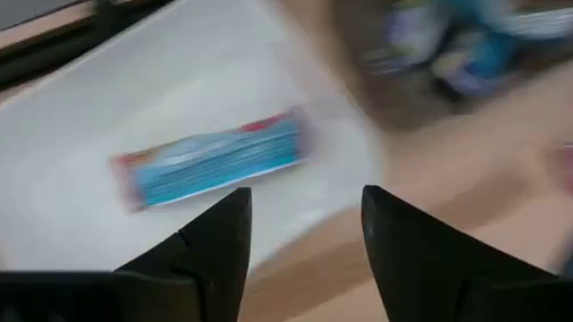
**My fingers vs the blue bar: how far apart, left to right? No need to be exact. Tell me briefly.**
0.05 m to the left, roughly.

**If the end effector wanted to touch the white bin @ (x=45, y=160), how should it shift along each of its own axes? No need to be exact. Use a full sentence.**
The gripper should go 0.16 m to the left, 0.04 m down and 0.12 m forward.

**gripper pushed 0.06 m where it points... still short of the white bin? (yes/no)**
yes

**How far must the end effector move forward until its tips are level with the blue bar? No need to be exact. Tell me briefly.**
I'd say 0.12 m.

